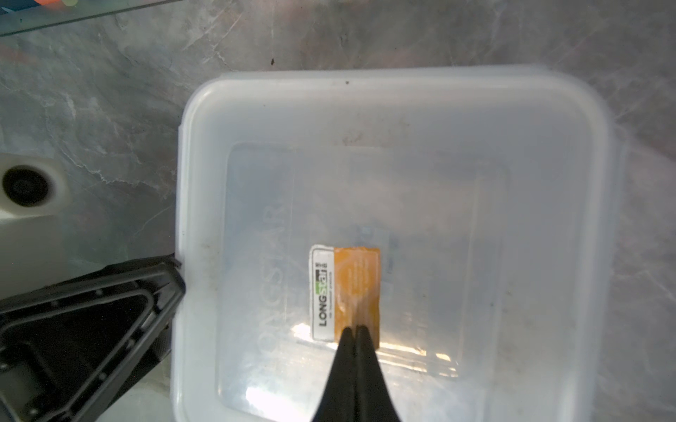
**Question:** How much is the distance from point <564, 65> to point <86, 184> (metres)?
**Answer:** 0.384 m.

**Question:** So which is further, point <177, 152> or point <564, 65>?
**Answer:** Point <177, 152>.

**Question:** Distance of point <79, 125> from the lens (metres)?
**Answer:** 0.220 m.

**Question:** In terms of distance to the camera, which is greater: point <86, 184> or point <257, 238>?
**Answer:** Point <86, 184>.

**Question:** Depth of point <440, 149> from the viewer (metres)?
**Answer:** 0.152 m.

**Question:** In this photo, does point <596, 27> lie less than 0.25 m from the point the shot was taken from? Return a boolean.
**Answer:** True

**Question:** Checking: how far is point <440, 149> from point <596, 27> (metres)?
**Answer:** 0.102 m.

